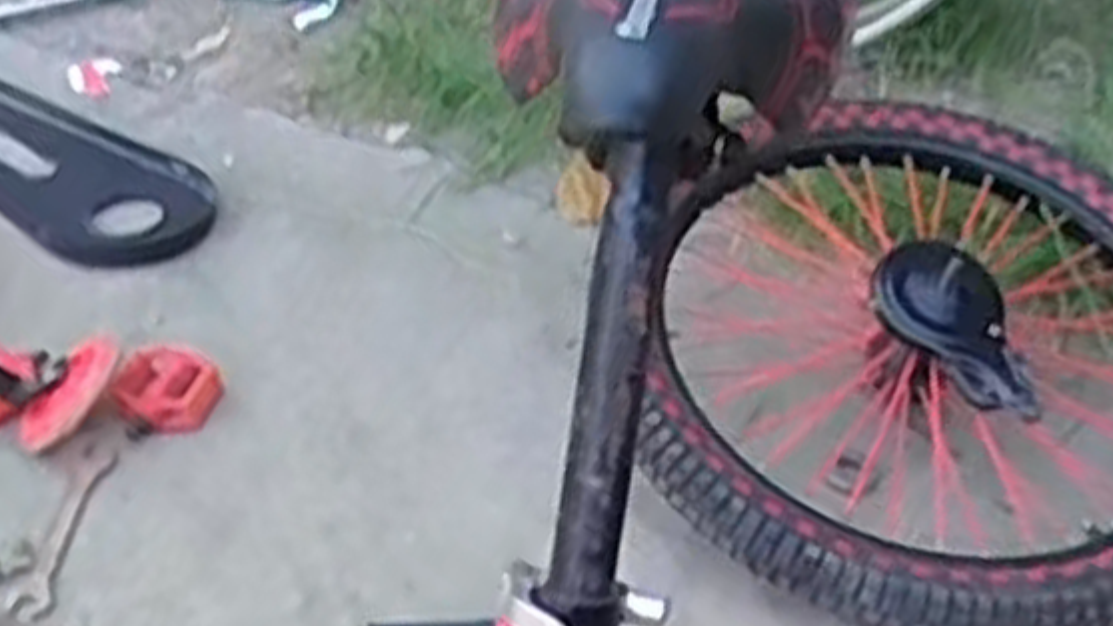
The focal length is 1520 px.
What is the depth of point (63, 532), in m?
1.107
